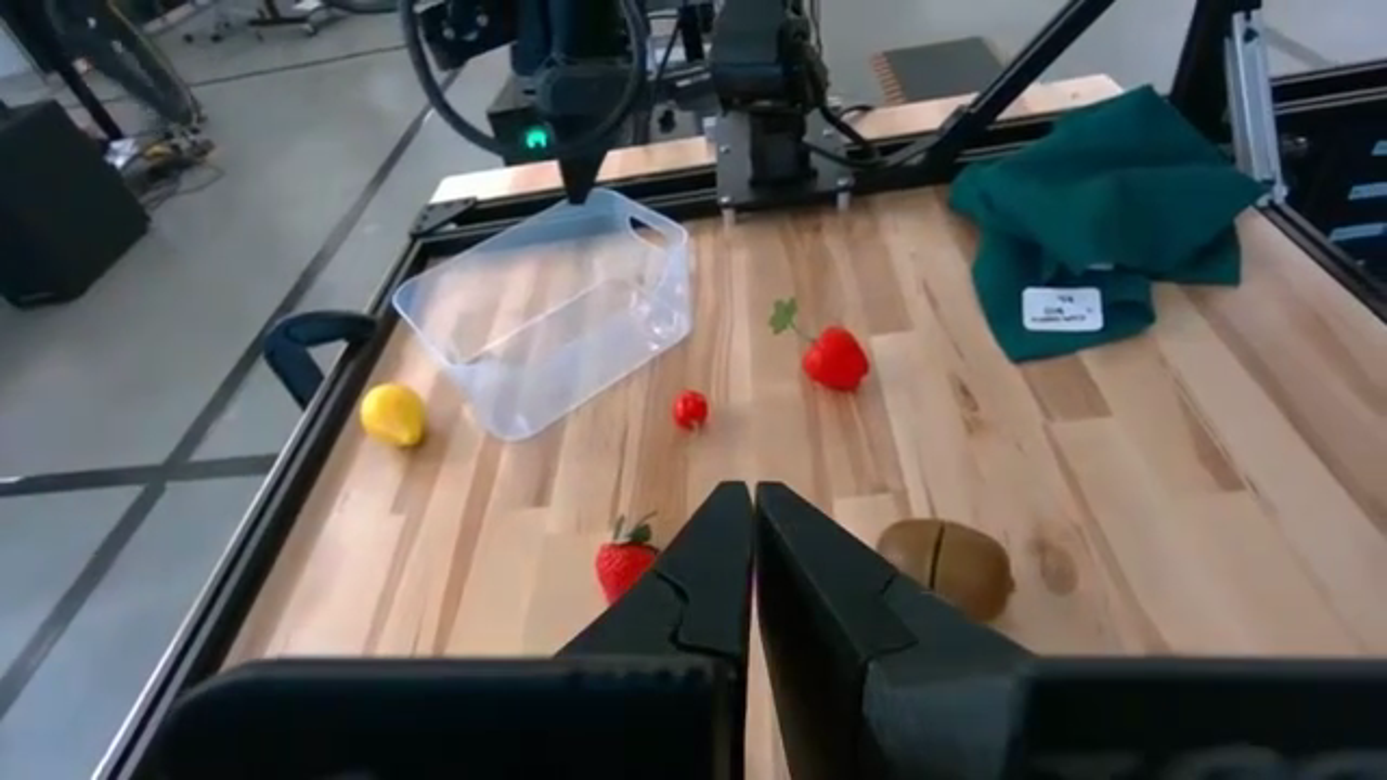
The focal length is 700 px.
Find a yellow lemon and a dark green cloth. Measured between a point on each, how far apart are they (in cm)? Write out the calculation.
Yellow lemon: pixel (393, 404), depth ≈ 50.5 cm
Dark green cloth: pixel (1119, 196), depth ≈ 50.3 cm
Difference across the image ≈ 54.6 cm
Depth difference = 50.5 − 50.3 = 0.2 cm
Distance = √(difference across the image² + depth difference²) = √(54.6² + 0.2²) = 54.6 cm
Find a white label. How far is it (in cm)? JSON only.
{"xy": [1063, 310], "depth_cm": 50.0}
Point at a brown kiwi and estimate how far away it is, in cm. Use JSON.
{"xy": [945, 553], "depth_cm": 33.6}
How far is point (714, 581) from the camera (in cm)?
7.1
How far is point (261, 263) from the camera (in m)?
2.740
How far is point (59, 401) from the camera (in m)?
2.287
